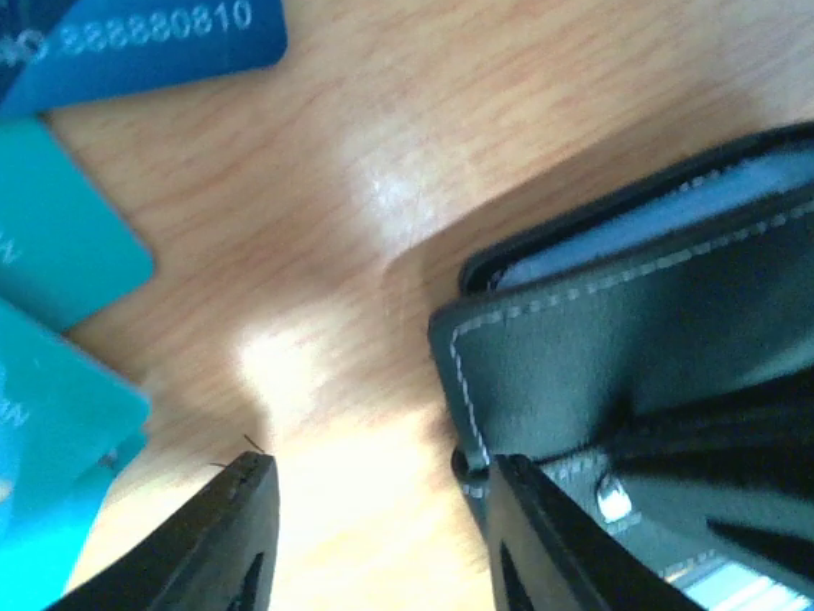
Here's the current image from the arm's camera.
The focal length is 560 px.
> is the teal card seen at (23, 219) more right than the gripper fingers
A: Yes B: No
B: No
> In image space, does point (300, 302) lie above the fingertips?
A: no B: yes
B: yes
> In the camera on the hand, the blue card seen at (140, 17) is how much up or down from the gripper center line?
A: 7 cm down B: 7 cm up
B: 7 cm up
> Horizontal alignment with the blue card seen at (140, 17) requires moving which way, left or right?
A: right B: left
B: left
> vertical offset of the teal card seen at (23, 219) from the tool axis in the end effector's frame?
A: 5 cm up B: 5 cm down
A: 5 cm up
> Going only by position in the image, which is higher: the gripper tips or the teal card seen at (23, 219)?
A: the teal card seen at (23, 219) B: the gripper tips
A: the teal card seen at (23, 219)
